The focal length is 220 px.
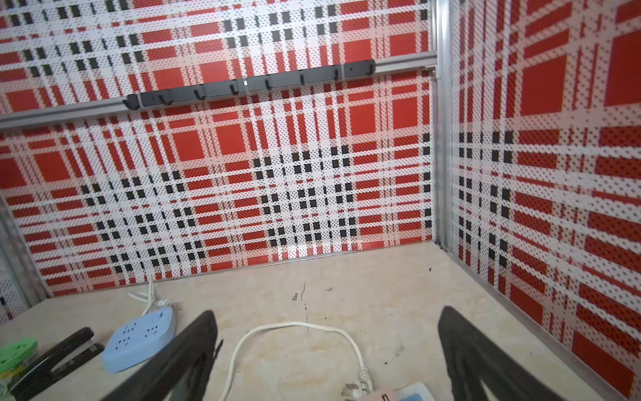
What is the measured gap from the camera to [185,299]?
540 mm

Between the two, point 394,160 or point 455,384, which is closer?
point 455,384

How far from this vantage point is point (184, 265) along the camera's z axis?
27.61 inches

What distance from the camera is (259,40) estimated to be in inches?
21.57

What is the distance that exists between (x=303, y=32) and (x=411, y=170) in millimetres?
439

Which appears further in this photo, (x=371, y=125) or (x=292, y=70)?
(x=371, y=125)

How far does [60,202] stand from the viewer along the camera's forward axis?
2.047ft

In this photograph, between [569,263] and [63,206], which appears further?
[63,206]

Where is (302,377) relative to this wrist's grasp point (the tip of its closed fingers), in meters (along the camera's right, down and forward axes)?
(-0.031, 0.195, 0.229)

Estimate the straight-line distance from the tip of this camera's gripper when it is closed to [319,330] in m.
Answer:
0.349

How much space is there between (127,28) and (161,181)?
0.347 metres

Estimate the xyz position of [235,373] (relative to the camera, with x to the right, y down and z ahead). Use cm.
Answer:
(-13.7, 25.5, 34.4)

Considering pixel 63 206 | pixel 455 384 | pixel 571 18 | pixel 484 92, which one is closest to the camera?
pixel 455 384

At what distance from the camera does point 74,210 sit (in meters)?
0.632

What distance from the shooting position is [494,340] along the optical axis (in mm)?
331

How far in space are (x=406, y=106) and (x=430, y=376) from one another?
54.6 cm

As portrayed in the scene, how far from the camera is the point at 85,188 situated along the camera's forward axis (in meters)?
0.619

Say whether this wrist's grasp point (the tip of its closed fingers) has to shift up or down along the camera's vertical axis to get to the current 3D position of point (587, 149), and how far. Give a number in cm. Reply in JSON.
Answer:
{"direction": "up", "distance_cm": 10.7}

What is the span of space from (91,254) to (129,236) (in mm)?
128

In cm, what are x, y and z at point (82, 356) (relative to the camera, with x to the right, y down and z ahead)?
(-43.6, 27.1, 40.3)

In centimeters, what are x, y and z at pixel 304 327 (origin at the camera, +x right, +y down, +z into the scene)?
(-3.6, 22.5, 40.8)

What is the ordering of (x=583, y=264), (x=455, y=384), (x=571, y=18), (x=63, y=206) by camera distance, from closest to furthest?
(x=455, y=384) < (x=571, y=18) < (x=583, y=264) < (x=63, y=206)

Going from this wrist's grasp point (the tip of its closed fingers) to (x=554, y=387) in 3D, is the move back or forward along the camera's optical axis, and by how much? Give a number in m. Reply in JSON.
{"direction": "forward", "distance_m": 0.171}

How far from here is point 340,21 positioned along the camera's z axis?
1.792ft

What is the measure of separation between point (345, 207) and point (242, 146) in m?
0.335

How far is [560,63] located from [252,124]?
597mm

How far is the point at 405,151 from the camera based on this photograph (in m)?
0.631
